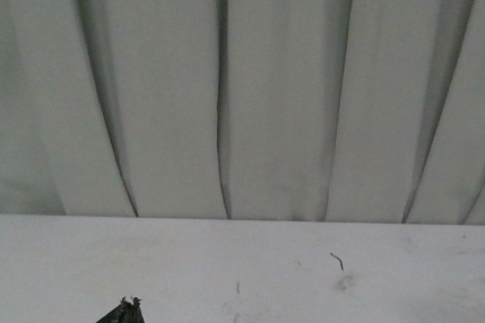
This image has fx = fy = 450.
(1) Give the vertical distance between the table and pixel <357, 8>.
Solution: 0.278 m.
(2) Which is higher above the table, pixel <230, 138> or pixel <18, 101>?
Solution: Pixel <18, 101>.
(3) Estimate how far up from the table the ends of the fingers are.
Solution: 0.267 m.
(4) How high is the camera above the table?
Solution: 0.338 m.
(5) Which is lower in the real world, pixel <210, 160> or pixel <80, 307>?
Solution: Pixel <80, 307>.
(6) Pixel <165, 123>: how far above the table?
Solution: 0.147 m.
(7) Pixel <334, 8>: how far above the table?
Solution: 0.277 m.
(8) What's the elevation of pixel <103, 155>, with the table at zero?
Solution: 0.104 m.
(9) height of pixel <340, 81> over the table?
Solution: 0.201 m.
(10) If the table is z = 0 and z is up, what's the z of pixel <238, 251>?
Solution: 0.000 m.
